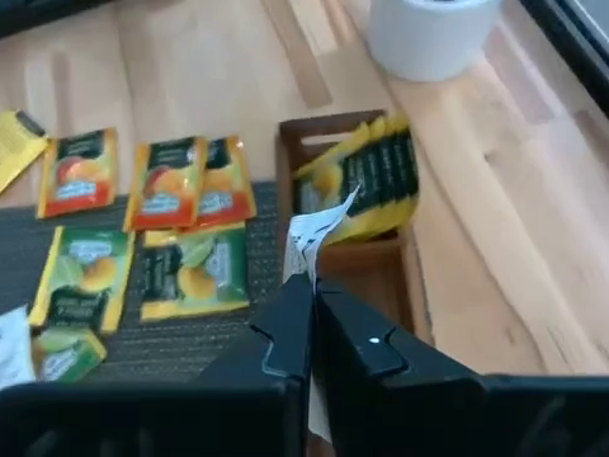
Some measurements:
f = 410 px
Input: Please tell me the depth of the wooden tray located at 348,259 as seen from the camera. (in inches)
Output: 10.0 inches
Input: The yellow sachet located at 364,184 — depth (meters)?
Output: 0.244 meters
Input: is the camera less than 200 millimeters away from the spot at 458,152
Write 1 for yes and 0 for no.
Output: 0
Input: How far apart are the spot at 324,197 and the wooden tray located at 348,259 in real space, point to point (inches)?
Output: 1.7 inches
